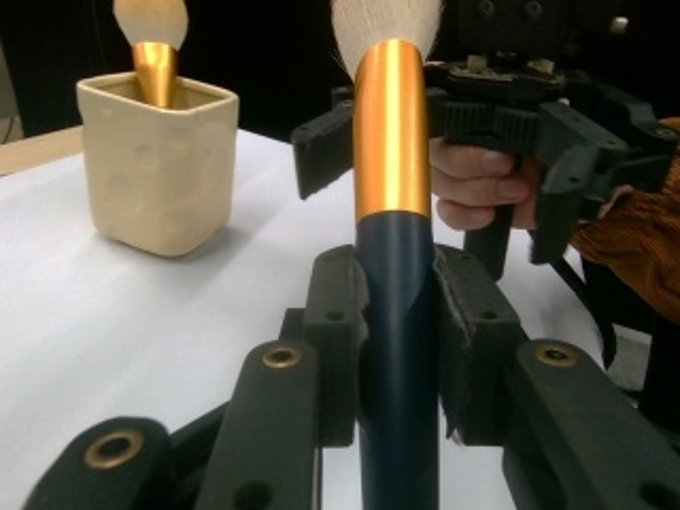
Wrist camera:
1. Camera distance of point 264,215, in cm? Number only.
41.6
2. Along the viewing direction, how far away is point 353,41, in cm? Number only.
10.4
3. If I'm looking through this camera, how far away is point 474,383, in cm? Number only.
6.9
